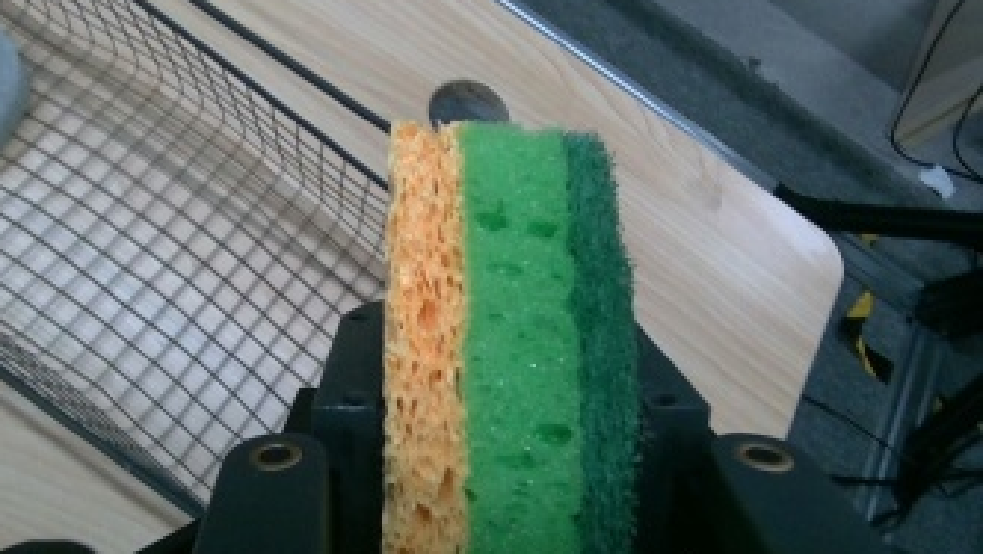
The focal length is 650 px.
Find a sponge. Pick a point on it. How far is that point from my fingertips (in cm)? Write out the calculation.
Where the fingertips would meet: pixel (479, 348), depth ~ 11.2 cm
Sponge: pixel (510, 318), depth ~ 6.9 cm
Forward = object depth - fingertip depth = 6.9 - 11.2 = -4.3 cm
Right of the fingertips ~ 0.0 cm
Down from the fingertips ~ -0.6 cm
Straight-line distance = sqrt(forward**2 + right**2 + down**2) = sqrt((-4.3)**2 + 0.0**2 + (-0.6)**2) = 4.3 cm
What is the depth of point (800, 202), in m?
1.138
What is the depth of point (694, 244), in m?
0.382
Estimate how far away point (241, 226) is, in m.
0.322
